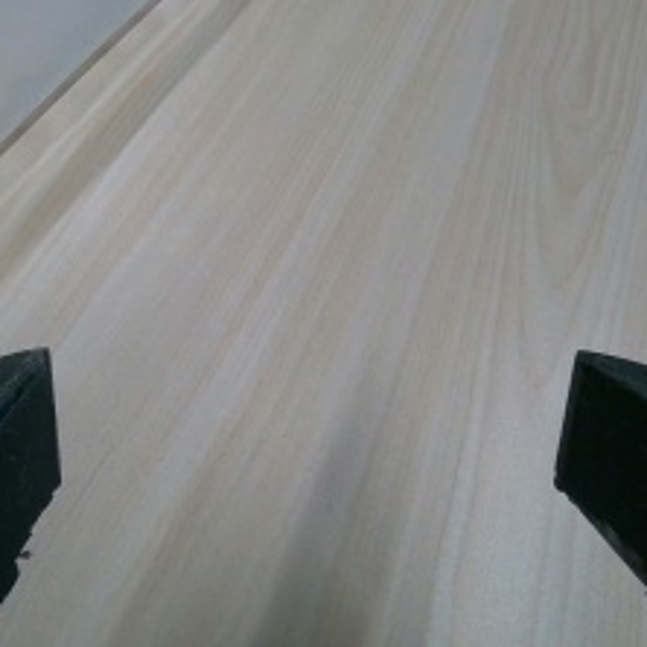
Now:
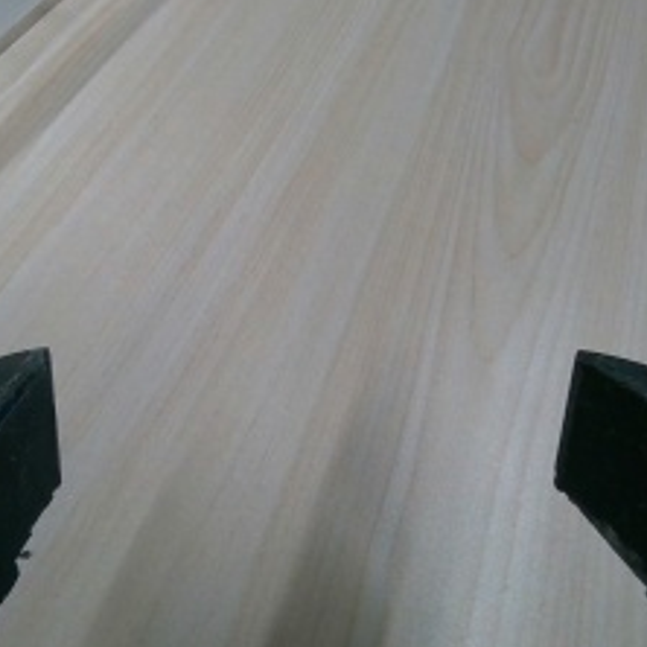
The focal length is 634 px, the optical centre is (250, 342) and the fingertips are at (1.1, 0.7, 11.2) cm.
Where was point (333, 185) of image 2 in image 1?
[384, 217]
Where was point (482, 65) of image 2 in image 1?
[520, 100]
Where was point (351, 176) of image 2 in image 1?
[400, 208]
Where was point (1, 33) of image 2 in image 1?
[67, 72]
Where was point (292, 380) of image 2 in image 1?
[355, 404]
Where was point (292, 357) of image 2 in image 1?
[354, 381]
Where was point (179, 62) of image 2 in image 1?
[233, 99]
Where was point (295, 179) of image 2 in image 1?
[348, 211]
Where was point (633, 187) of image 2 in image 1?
out of view
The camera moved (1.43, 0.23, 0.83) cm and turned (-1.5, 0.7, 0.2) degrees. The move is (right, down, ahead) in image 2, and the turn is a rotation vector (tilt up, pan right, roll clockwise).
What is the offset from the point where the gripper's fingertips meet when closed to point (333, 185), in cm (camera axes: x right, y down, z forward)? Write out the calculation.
Same point in image 1: (384, 217)
Lens distortion: small
With the camera's turn undone = (384, 217) rotated by (1.5, -0.7, -0.2) degrees = (376, 200)
Parallax in x = 376 - 333 = 43 px
Pixels from centre = 376 - 250 = 126 px
Depth = (focal length · move right - pixels from centre · move ahead) / parallax = (634 · 1.43 - 126 · 0.83) / 43 = (906.62 - 104.58) / 43 = 802.04 / 43 = 18.7 cm
Right of the camera = (x - centre x) · depth / focal length = (333 - 250) · 18.7 / 634 = 2.4 cm
Down from the camera = (y - centre y) · depth / focal length = (185 - 342) · 18.7 / 634 = -4.6 cm
From the fingertips = (right, down, depth) - fingertips = (2.4, -4.6, 18.7) - (1.1, 0.7, 11.2) = (1.3, -5.3, 7.5) cm
Between the fingers? no
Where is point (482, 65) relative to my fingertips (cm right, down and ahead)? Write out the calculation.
Same point in image 1: (520, 100)
Lens distortion: small
With the camera's turn undone = (520, 100) rotated by (1.5, -0.7, -0.2) degrees = (513, 81)
Parallax in x = 513 - 482 = 31 px
Pixels from centre = 513 - 250 = 263 px
Depth = (focal length · move right - pixels from centre · move ahead) / parallax = (634 · 1.43 - 263 · 0.83) / 31 = (906.62 - 218.29) / 31 = 688.33 / 31 = 22.2 cm
Right of the camera = (x - centre x) · depth / focal length = (482 - 250) · 22.2 / 634 = 8.1 cm
Down from the camera = (y - centre y) · depth / focal length = (65 - 342) · 22.2 / 634 = -9.7 cm
From the fingertips = (right, down, depth) - fingertips = (8.1, -9.7, 22.2) - (1.1, 0.7, 11.2) = (7.0, -10.4, 11.0) cm
Between the fingers? no
